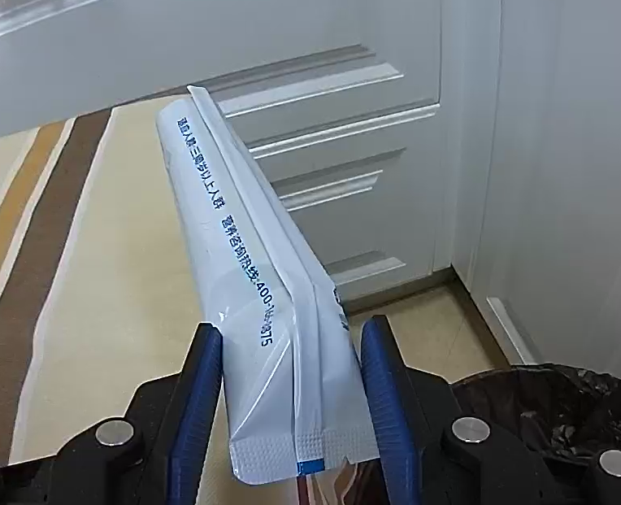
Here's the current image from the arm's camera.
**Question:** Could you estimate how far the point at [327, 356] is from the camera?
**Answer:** 11.1 centimetres

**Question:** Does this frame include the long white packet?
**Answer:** yes

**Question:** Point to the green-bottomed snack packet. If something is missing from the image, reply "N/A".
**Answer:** N/A

